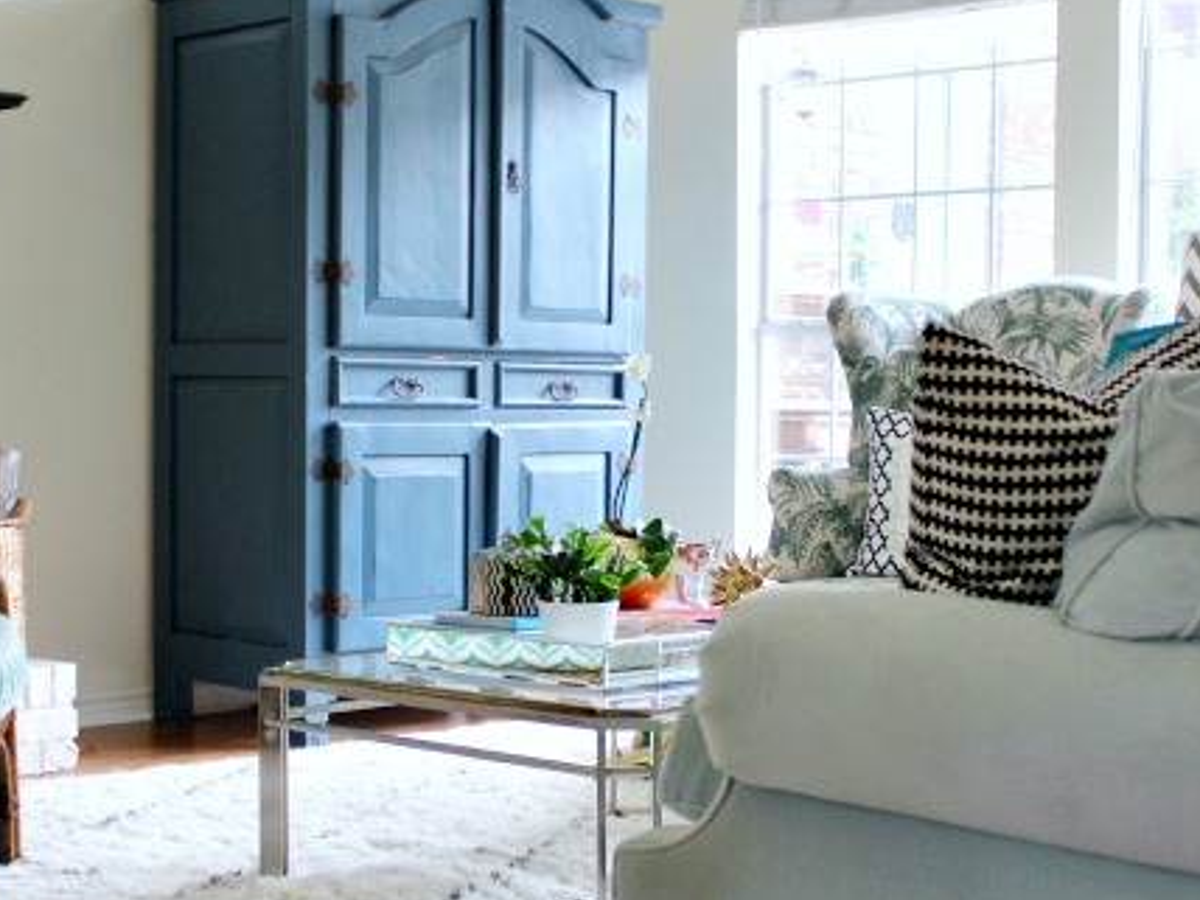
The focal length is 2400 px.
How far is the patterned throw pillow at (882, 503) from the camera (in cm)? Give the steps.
Opposite edges: (894, 409), (877, 577)
Physical size ≈ 30.5 cm
Size in the image = sqrt((894 - 877)^2 + (577 - 409)^2) = 169 px
Distance from the camera = focal length * physical size / size in the image = 2400 * 30.5 / 169 = 433.1 cm
